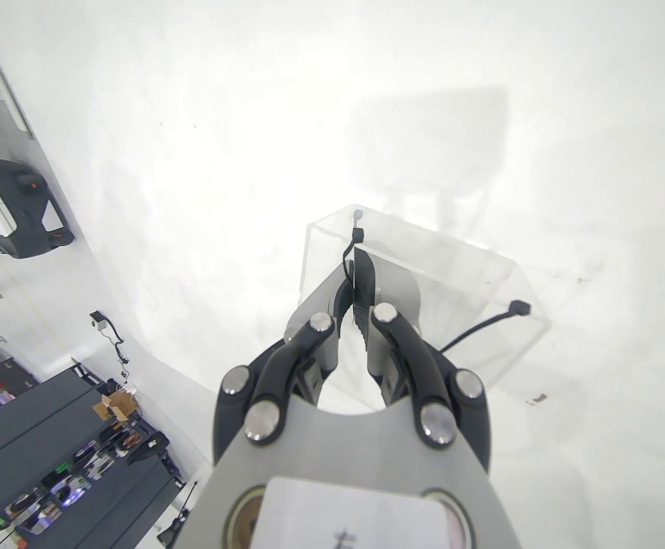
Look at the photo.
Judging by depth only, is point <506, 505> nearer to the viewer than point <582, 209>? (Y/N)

N

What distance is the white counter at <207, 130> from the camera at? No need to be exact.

about 0.15 meters

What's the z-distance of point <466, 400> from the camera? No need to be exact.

about 0.06 meters

